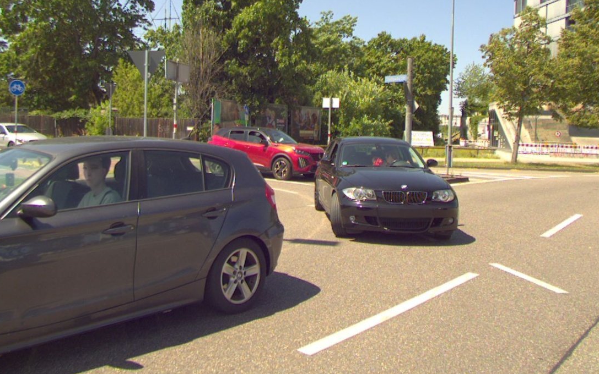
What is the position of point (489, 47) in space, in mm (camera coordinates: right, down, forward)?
(10747, -7700, 31785)

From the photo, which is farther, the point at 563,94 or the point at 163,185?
the point at 563,94

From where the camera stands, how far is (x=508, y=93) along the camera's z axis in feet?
102

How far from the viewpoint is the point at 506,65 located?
30092 millimetres

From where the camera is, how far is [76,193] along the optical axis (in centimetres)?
443

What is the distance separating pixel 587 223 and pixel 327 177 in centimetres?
432

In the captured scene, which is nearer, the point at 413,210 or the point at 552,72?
the point at 413,210

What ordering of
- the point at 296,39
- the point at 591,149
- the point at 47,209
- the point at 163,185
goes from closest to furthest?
the point at 47,209, the point at 163,185, the point at 296,39, the point at 591,149

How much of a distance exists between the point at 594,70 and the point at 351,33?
1481 inches

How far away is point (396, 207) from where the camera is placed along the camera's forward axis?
24.5ft

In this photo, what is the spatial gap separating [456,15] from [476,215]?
71.1 ft

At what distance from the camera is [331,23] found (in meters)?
68.6

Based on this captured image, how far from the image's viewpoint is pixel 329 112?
45.3 meters

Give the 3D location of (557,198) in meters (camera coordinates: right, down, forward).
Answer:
(6.00, 0.21, 13.66)

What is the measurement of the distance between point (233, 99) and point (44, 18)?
1861 cm

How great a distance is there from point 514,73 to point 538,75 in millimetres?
1144

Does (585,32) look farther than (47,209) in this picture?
Yes

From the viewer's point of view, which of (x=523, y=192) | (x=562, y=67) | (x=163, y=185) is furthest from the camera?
(x=562, y=67)

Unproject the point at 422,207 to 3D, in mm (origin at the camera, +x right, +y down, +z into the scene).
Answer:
(1606, 239, 7503)

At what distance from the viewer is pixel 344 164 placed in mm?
9692

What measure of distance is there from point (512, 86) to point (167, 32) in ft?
80.3

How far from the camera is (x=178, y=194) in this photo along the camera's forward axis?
160 inches

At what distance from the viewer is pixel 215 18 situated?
3885cm
